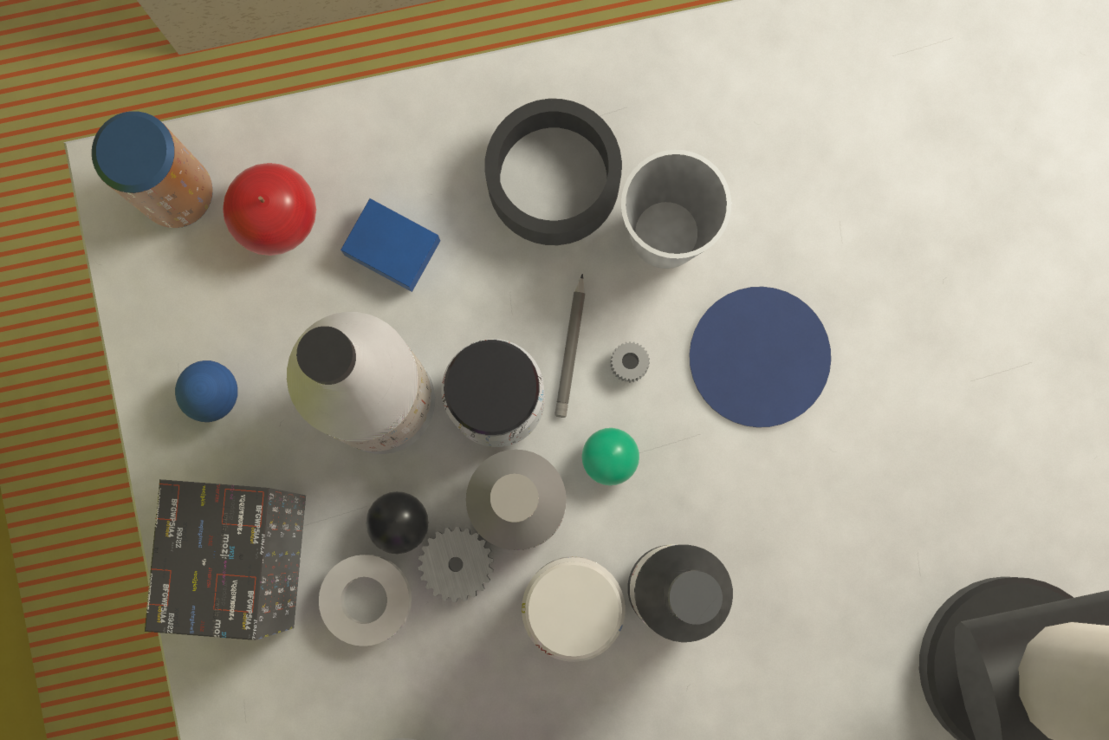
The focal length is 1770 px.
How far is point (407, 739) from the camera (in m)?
1.215
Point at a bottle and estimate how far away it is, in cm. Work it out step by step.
Location: (680, 592)
Edges: (680, 545), (680, 641)
Apparent span = 641 - 545 = 96 px
Actual span ~ 5.8 cm
Depth = focal length * actual span / apparent span = 1770 * 5.8 / 96 = 106.9 cm
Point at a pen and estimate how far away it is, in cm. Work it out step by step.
Location: (570, 350)
Edges: (560, 417), (582, 274)
Apparent span = sqrt((582 - 560)**2 + (417 - 274)**2) = 145 px
Actual span ~ 10.2 cm
Depth = focal length * actual span / apparent span = 1770 * 10.2 / 145 = 124.5 cm
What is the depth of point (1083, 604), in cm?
108.9
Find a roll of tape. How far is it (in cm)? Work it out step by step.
Location: (553, 119)
Edges: (553, 99), (553, 244)
Apparent span = 244 - 99 = 145 px
Actual span ~ 10.0 cm
Depth = focal length * actual span / apparent span = 1770 * 10.0 / 145 = 122.1 cm
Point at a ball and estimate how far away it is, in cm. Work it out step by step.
Location: (397, 522)
Edges: (366, 522), (428, 522)
Apparent span = 428 - 366 = 62 px
Actual span ~ 4.2 cm
Depth = focal length * actual span / apparent span = 1770 * 4.2 / 62 = 119.9 cm
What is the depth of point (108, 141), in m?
1.129
